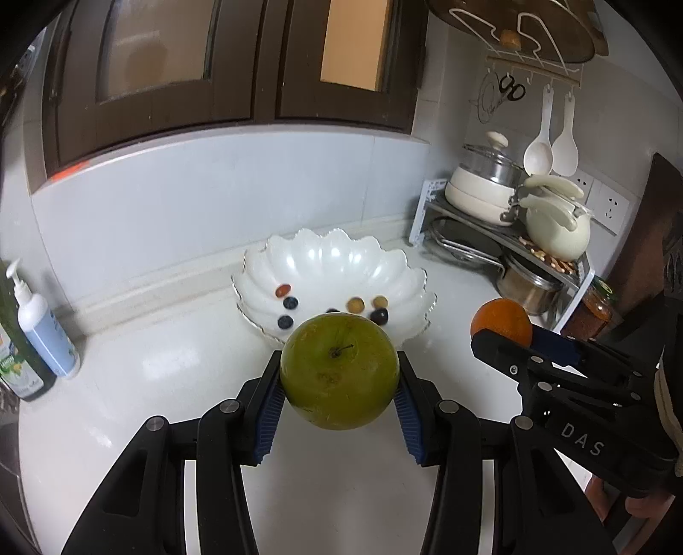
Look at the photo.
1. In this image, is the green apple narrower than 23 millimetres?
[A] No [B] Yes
[A] No
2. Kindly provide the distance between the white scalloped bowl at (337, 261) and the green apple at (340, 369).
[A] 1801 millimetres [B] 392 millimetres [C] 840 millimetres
[B] 392 millimetres
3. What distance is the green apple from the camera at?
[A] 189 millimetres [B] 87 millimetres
[B] 87 millimetres
